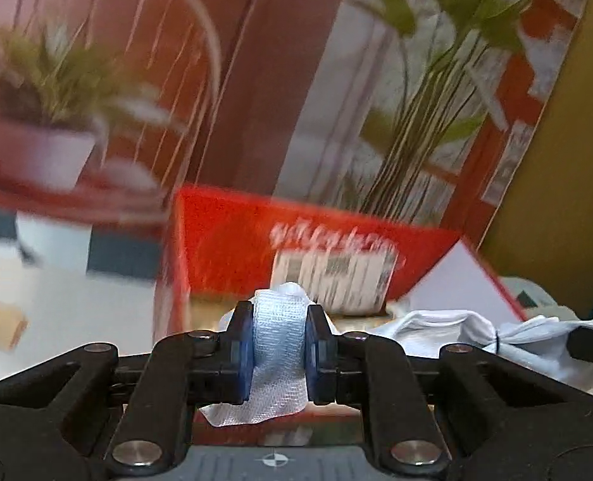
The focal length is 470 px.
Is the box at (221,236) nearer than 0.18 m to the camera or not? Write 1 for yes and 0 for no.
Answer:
0
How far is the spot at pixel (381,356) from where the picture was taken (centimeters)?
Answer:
9.5 cm
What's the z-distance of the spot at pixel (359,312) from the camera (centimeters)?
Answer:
50.2 cm
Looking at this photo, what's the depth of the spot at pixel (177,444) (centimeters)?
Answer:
6.4 cm
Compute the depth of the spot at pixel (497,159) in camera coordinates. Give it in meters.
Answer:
0.718 m
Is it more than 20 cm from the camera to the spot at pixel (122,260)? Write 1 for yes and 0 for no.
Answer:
1
